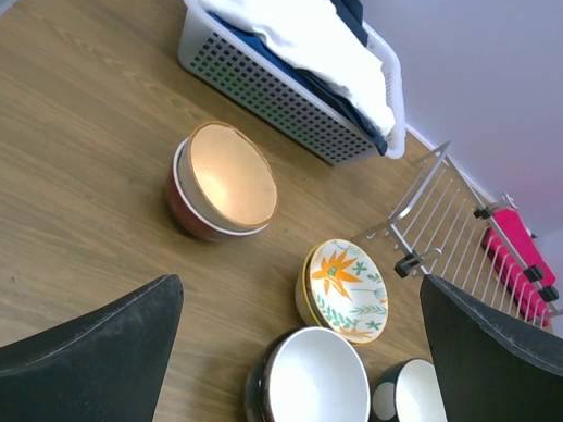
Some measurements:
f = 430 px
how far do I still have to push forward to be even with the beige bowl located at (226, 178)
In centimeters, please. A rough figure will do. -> approx. 26 cm
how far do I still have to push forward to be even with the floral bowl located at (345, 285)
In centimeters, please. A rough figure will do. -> approx. 21 cm
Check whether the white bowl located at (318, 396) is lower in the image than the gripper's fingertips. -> yes
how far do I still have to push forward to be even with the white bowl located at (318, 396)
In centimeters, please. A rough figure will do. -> approx. 7 cm
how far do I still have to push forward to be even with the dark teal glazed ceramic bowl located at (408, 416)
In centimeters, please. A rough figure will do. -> approx. 6 cm
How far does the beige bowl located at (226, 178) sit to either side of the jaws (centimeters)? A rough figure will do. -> left 9 cm
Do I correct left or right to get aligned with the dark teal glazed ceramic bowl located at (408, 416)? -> right
